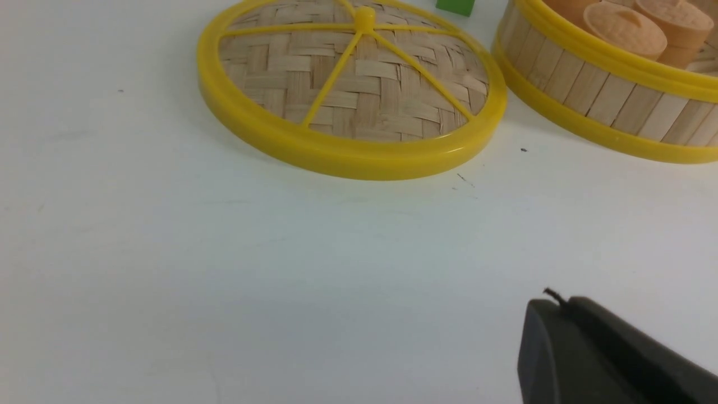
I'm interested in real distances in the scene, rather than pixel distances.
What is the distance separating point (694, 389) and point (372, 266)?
185 mm

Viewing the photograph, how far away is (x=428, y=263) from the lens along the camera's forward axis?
0.27 m

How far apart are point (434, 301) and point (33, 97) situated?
0.27 meters

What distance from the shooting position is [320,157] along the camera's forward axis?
0.30 metres

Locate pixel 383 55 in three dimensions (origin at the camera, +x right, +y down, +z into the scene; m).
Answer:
(0.015, -0.102, 0.338)

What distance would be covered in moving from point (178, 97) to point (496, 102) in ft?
0.71

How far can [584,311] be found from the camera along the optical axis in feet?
0.35

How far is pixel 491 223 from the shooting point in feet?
0.98

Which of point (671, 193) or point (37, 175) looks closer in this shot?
point (37, 175)

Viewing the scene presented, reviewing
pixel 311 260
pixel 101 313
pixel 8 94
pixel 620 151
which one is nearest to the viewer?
pixel 101 313

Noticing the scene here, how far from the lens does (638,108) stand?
0.35 m

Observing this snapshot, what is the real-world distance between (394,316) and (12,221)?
0.19 meters

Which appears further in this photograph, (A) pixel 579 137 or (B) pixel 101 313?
(A) pixel 579 137

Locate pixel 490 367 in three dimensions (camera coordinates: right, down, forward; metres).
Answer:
(0.059, 0.073, 0.233)

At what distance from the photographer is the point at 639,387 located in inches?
3.35

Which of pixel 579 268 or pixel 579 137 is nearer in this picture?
pixel 579 268

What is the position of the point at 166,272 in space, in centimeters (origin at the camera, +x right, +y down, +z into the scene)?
(-9.2, 3.0, 24.0)

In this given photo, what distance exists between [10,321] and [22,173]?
0.305 ft

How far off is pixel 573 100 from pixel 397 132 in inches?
5.85

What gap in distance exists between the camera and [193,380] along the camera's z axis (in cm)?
20.7

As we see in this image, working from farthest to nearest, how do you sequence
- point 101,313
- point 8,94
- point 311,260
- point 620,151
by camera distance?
point 620,151 > point 8,94 > point 311,260 > point 101,313

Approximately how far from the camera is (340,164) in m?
0.30

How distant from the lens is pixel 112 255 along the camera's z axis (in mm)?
242
